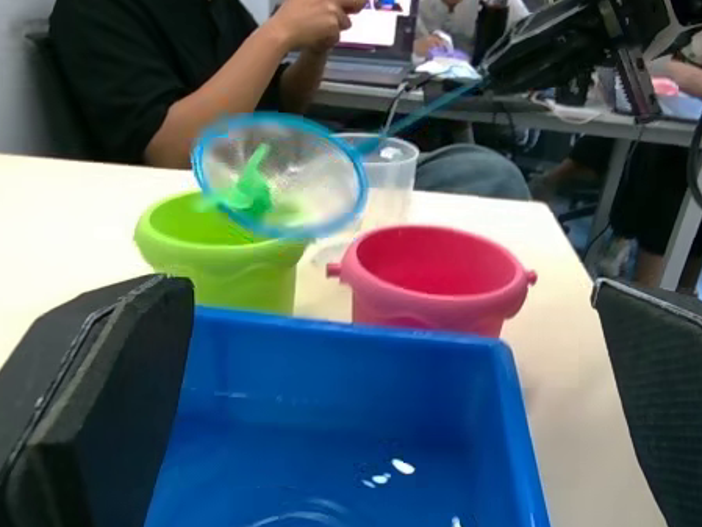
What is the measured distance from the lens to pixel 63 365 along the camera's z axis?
6.5cm

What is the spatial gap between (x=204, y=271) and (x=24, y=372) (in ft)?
0.912

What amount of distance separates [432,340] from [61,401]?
0.259 m

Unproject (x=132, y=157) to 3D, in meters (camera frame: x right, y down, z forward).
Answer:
(-0.304, -0.147, 0.861)

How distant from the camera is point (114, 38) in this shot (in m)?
0.845

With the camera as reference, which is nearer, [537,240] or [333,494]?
[333,494]

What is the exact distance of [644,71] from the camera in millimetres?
295

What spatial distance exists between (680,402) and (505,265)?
30.3 cm

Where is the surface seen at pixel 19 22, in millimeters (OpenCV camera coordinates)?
(-460, -334, 859)

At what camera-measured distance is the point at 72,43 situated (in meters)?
0.844

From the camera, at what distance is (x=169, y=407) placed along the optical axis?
0.087 m

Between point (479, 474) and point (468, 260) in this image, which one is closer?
point (479, 474)

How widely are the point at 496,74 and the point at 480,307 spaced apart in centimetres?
12.2

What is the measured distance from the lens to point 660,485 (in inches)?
3.09

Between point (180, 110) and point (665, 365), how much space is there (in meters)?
0.839

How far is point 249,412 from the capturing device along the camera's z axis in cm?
33.3

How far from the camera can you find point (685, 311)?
0.247 feet

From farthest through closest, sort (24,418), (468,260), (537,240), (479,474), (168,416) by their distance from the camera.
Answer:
(537,240), (468,260), (479,474), (168,416), (24,418)

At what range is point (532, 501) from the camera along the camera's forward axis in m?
0.217

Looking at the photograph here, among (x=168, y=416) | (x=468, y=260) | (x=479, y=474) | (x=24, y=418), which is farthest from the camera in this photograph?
(x=468, y=260)

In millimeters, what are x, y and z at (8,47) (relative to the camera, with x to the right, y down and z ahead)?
(-468, -295, 846)

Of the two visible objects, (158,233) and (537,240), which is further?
(537,240)

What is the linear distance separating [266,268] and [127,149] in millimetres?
589
